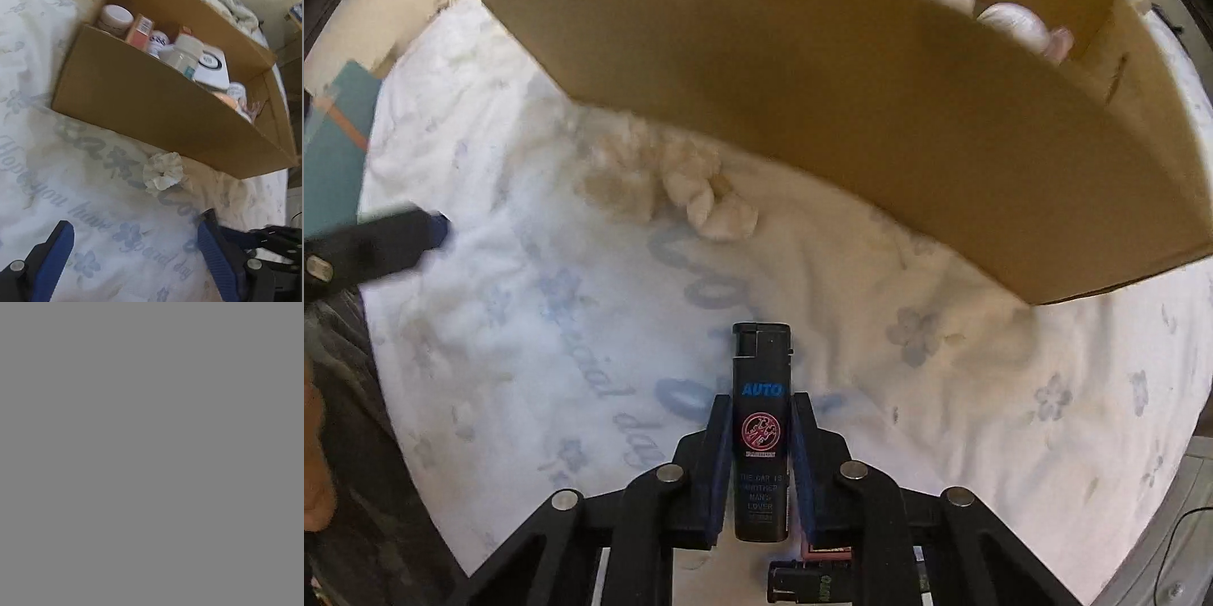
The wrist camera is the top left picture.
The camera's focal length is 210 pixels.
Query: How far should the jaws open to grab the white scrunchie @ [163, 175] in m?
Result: 0.044
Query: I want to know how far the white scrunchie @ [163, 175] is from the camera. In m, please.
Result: 0.198
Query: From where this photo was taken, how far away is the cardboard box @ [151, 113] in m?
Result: 0.164
